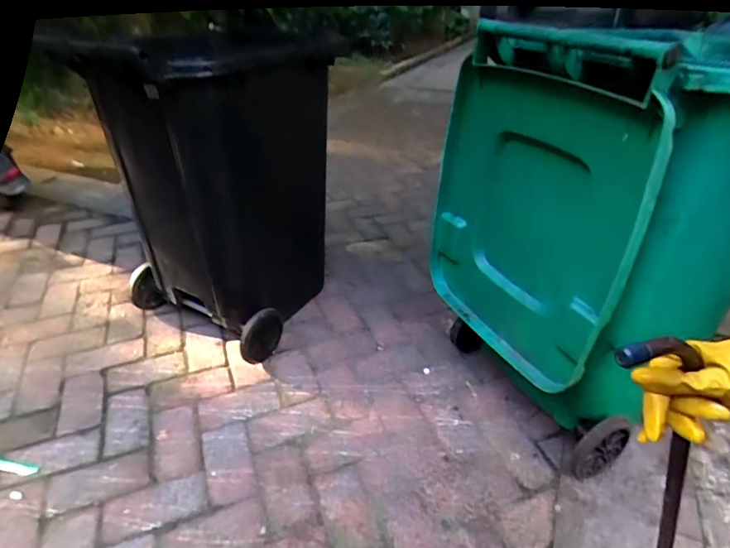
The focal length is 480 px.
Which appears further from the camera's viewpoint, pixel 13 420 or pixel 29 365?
pixel 29 365

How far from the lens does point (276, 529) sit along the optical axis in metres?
1.064

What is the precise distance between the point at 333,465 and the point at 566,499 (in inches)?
22.08

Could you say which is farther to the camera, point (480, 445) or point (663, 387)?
point (480, 445)

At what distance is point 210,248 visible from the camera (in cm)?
140.5

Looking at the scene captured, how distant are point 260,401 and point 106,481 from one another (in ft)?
1.358

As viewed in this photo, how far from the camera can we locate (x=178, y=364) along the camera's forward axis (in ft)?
4.930

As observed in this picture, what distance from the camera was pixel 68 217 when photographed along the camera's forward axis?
2368 millimetres

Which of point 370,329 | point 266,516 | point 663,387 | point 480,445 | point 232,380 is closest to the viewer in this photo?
point 663,387

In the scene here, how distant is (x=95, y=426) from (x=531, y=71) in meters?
1.382

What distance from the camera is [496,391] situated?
4.671ft

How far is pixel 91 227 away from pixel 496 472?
2114 millimetres

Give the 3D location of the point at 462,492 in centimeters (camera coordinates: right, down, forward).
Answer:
(23.3, 52.3, 114.6)

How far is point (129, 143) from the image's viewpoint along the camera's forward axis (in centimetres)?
129.4

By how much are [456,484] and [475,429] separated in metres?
0.183

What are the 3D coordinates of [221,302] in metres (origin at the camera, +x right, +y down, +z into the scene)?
(-0.447, 0.089, 1.489)

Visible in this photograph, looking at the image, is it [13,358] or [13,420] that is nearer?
[13,420]

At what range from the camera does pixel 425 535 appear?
3.463 ft

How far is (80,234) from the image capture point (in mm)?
2288

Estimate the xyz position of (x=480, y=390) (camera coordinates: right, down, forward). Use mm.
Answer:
(343, 345, 1419)

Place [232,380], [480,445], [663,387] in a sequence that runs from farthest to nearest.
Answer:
[232,380], [480,445], [663,387]

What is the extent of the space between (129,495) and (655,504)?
1.246 meters

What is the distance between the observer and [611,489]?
1.155m
